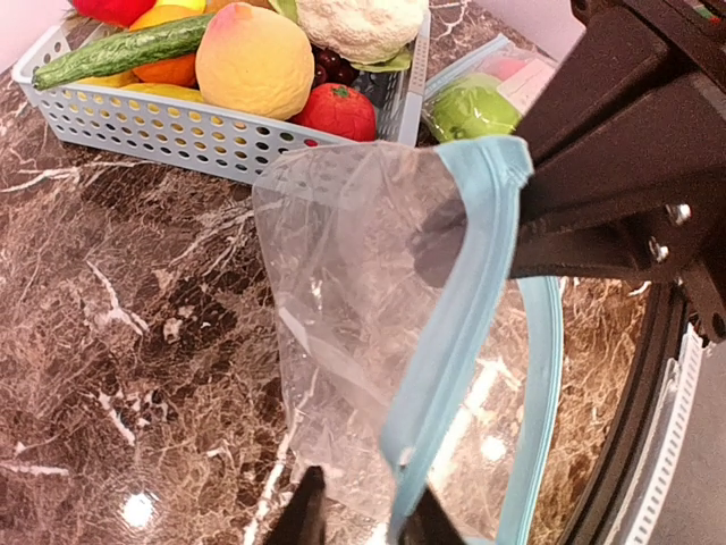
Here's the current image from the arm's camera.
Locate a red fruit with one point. (337, 110)
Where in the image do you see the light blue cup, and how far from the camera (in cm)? No light blue cup visible
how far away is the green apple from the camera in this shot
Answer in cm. 27.2
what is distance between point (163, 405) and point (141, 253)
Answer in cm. 10.5
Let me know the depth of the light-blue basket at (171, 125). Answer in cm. 22.1
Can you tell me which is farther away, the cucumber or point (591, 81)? cucumber
